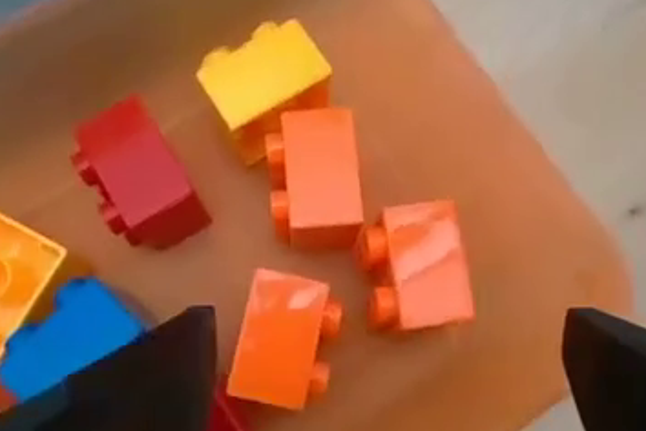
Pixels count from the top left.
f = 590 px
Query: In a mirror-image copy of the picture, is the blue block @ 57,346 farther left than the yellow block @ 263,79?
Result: no
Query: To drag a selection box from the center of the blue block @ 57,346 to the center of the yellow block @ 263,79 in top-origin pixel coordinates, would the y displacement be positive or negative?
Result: negative
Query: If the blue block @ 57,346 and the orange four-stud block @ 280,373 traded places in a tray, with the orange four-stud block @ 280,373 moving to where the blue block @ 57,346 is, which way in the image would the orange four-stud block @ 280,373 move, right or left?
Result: left
